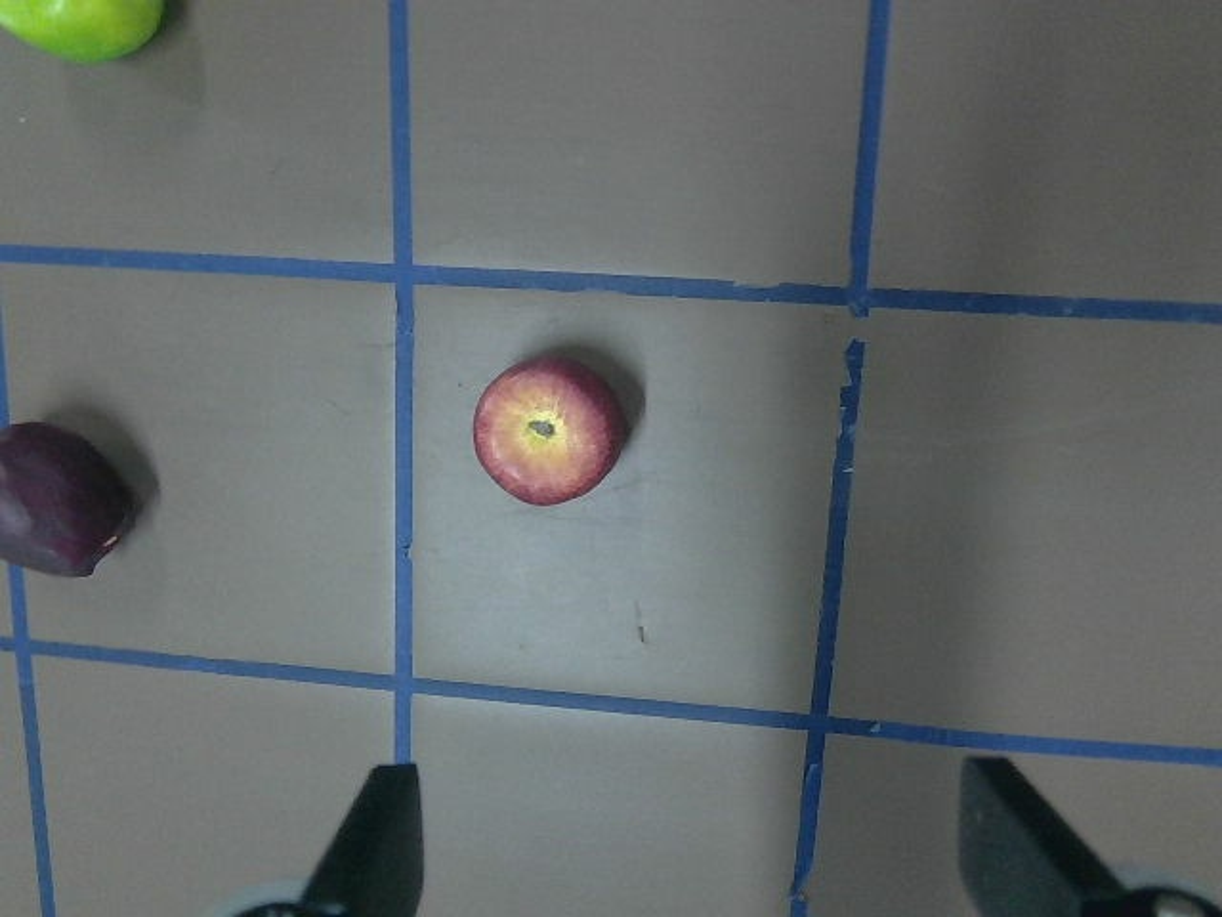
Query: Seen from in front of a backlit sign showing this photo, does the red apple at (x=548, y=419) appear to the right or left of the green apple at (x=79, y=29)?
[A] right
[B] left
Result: [A]
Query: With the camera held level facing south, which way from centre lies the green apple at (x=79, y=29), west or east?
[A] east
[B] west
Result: [A]
